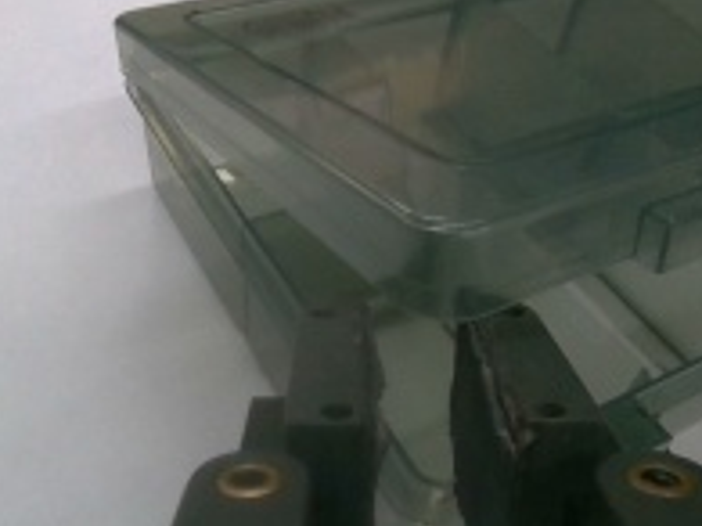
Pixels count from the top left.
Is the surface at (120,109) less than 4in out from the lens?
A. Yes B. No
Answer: B
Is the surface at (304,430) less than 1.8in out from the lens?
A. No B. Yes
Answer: A
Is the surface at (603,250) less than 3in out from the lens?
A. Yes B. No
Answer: B
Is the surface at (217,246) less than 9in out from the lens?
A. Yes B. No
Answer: A
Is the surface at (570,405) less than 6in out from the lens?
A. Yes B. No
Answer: A
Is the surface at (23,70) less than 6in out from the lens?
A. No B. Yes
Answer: A
